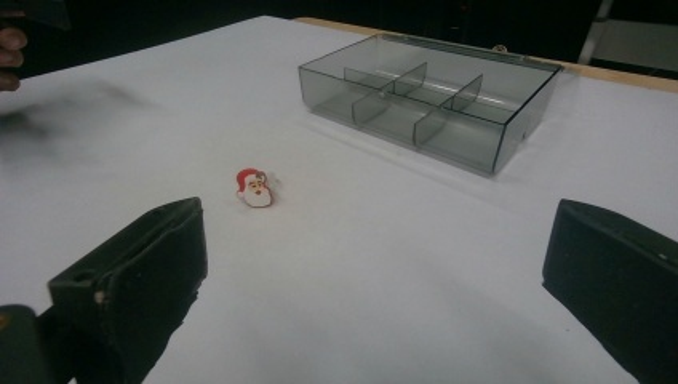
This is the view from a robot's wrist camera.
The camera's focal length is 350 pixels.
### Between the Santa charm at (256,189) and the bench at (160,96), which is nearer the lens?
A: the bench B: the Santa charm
B: the Santa charm

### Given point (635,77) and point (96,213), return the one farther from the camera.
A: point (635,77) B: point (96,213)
A: point (635,77)

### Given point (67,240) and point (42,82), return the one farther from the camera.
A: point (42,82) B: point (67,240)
A: point (42,82)

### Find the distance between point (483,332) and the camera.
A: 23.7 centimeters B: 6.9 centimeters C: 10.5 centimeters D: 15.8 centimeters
D: 15.8 centimeters

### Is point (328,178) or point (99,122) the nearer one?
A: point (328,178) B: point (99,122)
A: point (328,178)

